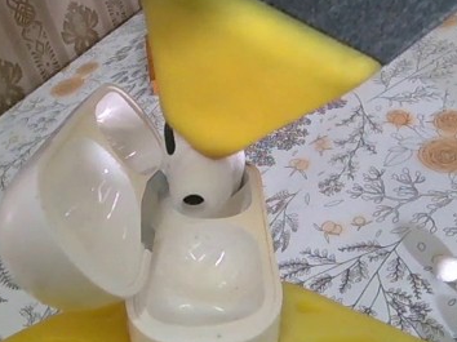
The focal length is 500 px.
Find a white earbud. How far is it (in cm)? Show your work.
Position in the image: (202, 181)
Opposite edges: (164, 164), (237, 190)
Size in pixels = sqrt((237 - 164)^2 + (190 - 164)^2) = 77 px
Actual size: about 1.4 cm
Depth = focal length * actual size / size in pixels = 500 * 1.4 / 77 = 9.1 cm
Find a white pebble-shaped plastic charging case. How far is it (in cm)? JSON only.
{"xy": [89, 235], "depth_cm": 6.3}
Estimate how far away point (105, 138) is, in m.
0.09
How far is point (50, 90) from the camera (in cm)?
58.5
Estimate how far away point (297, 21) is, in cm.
6.1
